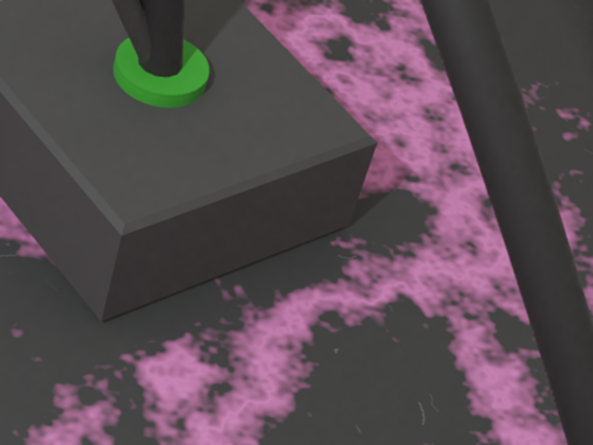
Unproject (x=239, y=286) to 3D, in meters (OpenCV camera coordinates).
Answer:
(-0.017, 0.019, 0.617)

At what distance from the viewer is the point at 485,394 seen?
608 millimetres

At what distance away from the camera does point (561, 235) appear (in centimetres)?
44.5

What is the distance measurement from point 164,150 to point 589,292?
15.2cm

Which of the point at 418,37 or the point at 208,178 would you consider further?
the point at 418,37

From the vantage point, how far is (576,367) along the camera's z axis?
18.09 inches

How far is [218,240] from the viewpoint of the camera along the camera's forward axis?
601 millimetres

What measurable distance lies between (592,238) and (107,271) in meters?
0.18

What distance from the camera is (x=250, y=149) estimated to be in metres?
0.60

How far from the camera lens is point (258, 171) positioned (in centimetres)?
59.5

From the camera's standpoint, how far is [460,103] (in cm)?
43.2

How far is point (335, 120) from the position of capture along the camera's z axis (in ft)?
2.03

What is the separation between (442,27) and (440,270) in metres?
0.23

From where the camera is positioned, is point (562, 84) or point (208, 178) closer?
point (208, 178)

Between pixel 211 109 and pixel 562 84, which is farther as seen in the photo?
pixel 562 84

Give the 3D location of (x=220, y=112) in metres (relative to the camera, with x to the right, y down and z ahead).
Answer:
(-0.023, -0.033, 0.610)

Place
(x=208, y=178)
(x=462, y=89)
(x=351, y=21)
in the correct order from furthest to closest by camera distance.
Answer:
(x=351, y=21), (x=208, y=178), (x=462, y=89)

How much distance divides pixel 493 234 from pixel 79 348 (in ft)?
0.50

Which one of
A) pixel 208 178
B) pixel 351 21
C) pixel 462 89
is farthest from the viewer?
pixel 351 21

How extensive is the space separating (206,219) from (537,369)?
0.377 feet

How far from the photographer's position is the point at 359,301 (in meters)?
0.62

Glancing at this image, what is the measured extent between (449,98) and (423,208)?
0.06m

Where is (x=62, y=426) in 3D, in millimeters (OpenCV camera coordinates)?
(-65, 57, 562)
